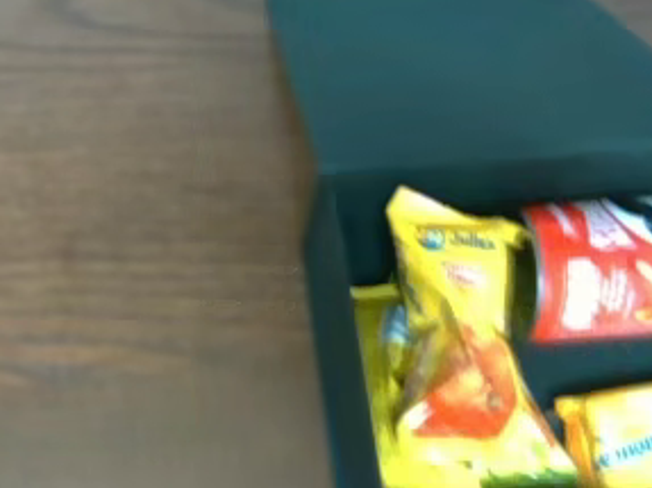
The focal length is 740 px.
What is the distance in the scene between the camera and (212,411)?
1.204 ft

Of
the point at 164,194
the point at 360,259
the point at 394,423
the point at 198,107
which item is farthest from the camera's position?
the point at 198,107

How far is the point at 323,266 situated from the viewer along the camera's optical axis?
358 millimetres

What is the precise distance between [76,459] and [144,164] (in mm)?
172

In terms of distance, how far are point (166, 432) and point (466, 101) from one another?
22.2cm

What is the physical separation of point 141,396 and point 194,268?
7.6 centimetres

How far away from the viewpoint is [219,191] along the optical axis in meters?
0.420

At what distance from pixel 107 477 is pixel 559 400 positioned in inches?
8.81

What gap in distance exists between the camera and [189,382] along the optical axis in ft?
1.219

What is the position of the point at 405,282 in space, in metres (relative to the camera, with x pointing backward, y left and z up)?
(-0.349, -0.035, -0.018)

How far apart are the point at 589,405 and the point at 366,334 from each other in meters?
0.108

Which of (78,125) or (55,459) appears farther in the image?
(78,125)

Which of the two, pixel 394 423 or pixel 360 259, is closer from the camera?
pixel 394 423

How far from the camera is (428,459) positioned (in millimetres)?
325

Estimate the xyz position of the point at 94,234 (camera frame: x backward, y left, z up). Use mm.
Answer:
(-399, 129, 6)

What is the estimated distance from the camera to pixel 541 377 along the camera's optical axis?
39.6cm

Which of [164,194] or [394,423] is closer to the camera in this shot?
[394,423]

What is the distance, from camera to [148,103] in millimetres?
440

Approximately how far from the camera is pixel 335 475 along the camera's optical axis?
1.182 feet

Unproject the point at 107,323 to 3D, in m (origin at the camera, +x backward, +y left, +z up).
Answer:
(-0.378, 0.116, -0.042)

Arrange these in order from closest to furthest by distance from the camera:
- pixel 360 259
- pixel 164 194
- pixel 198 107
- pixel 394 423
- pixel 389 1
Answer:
pixel 394 423, pixel 360 259, pixel 164 194, pixel 198 107, pixel 389 1

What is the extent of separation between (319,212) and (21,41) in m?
0.236

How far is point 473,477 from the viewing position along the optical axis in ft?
1.093
